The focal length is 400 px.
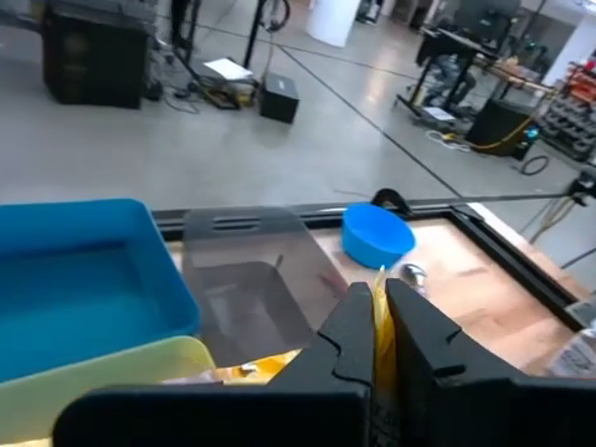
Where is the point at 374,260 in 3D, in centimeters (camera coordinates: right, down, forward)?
(11.2, 5.4, 58.1)

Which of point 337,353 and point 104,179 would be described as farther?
point 104,179

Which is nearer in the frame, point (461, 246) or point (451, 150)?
point (461, 246)

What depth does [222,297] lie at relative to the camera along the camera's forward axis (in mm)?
461

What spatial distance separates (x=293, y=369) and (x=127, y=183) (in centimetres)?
222.8

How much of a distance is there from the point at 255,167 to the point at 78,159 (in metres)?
0.980

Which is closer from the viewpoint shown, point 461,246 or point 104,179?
point 461,246

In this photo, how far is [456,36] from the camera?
4.188 m

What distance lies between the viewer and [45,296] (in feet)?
1.304

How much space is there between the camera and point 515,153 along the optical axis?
4.754 meters

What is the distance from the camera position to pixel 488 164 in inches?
169.64

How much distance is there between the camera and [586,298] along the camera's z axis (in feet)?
2.252

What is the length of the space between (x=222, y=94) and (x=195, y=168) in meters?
1.275

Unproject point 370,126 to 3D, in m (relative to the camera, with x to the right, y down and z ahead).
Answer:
(0.749, -0.996, 4.078)

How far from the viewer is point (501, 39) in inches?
161.01

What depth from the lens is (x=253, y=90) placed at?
11.670 ft

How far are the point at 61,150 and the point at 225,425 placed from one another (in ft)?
8.081
